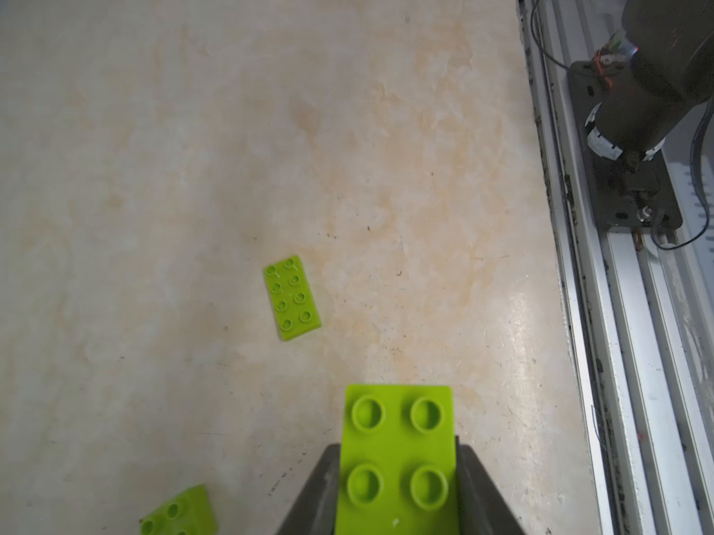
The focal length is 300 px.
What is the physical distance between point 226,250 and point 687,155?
17.76 inches

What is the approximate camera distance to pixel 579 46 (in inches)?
13.25

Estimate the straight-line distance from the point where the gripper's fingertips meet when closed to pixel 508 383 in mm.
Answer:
161

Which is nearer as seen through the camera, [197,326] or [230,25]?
[197,326]

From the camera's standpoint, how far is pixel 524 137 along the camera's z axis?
29.9 cm

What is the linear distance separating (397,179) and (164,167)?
23.6cm

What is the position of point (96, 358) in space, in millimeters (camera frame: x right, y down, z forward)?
(-205, 69, 260)

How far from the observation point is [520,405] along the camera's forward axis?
8.03 inches

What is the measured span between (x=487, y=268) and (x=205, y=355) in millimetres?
241

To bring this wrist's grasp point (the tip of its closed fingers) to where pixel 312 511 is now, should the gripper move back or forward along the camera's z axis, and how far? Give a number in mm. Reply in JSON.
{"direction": "back", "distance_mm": 29}

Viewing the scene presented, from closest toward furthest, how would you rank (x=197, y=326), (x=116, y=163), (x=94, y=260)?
(x=197, y=326) < (x=94, y=260) < (x=116, y=163)

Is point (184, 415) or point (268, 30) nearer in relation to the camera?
point (184, 415)

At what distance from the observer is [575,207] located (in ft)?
0.86

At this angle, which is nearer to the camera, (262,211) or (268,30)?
(262,211)

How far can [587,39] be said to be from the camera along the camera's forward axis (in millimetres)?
344

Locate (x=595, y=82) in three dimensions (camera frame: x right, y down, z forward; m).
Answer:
(0.254, -0.184, 0.302)

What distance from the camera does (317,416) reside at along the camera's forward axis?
0.721 feet

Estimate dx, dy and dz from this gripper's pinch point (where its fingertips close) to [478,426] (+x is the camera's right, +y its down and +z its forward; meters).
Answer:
(0.077, 0.052, 0.111)

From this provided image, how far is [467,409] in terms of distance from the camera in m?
0.21

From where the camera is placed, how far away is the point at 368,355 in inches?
9.14

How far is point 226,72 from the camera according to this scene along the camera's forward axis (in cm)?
38.1

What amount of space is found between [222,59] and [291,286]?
302 millimetres

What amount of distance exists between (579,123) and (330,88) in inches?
10.56

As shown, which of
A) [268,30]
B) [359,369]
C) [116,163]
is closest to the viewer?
[359,369]

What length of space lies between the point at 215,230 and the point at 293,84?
0.19 meters

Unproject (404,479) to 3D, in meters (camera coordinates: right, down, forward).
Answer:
(0.012, 0.050, 0.072)

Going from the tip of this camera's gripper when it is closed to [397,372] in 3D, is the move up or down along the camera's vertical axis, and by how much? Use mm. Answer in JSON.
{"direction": "down", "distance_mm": 21}
